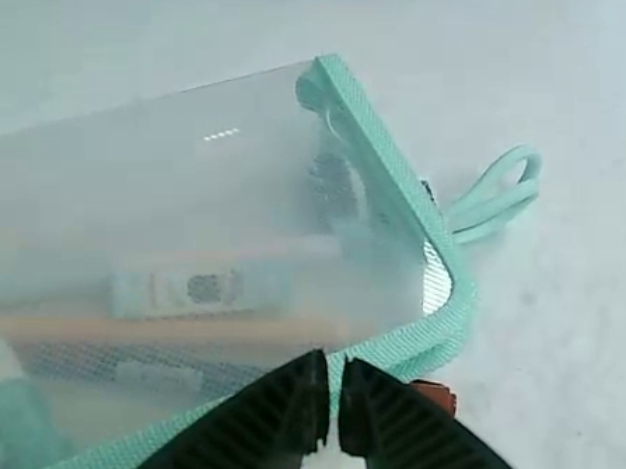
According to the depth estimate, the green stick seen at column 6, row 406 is 200 millimeters from the camera.
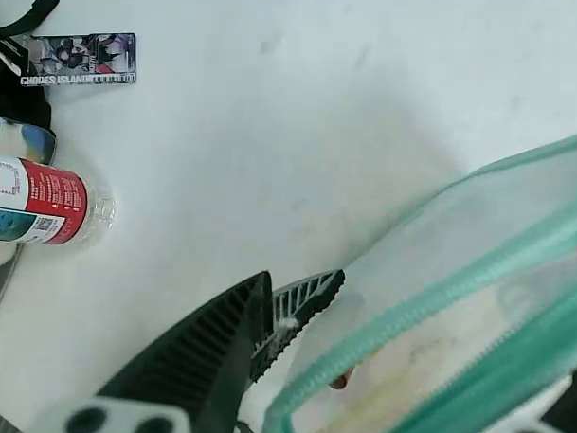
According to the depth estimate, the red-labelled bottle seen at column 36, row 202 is 306 millimeters from the camera.
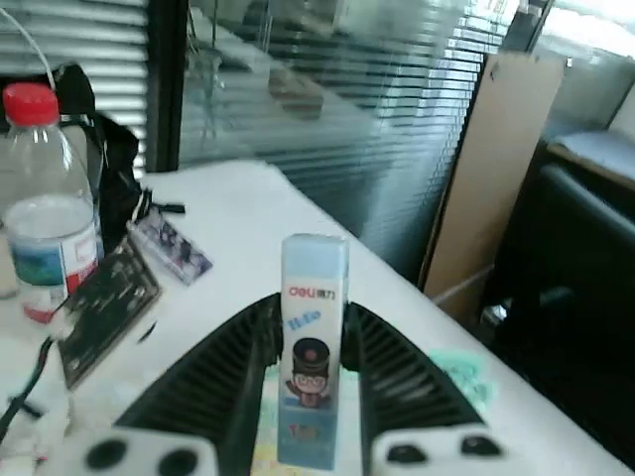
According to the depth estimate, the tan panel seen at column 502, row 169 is 1213 millimeters from the camera.
